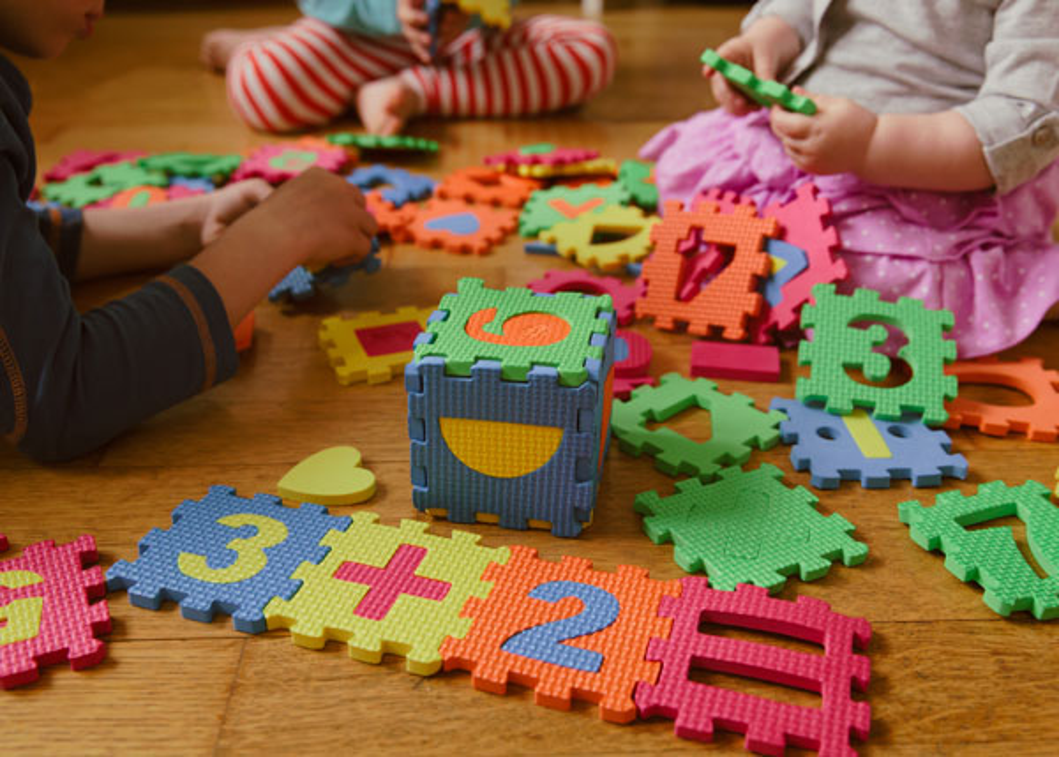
(1) Which spans more at its longest, the red and white striped leggings or the foam puzzle piece seen at (389, 592)?
Solution: the red and white striped leggings
(2) For my depth test, please say which of the red and white striped leggings and the blue number 2 is the farther object.
Solution: the red and white striped leggings
(3) Camera-to-foam puzzle cube range? I need it in millimetres. Roughly is fine.
Solution: 898 millimeters
(4) How far does the red and white striped leggings seen at (447, 87) sit from the foam puzzle piece seen at (389, 592)? I need it in millimetres. Roughly is fine.
Solution: 924 millimeters
(5) Estimate the blue number 2's real width, not how big it looks in the image. I need it in millimetres. Roughly is fine.
Solution: 58 millimeters
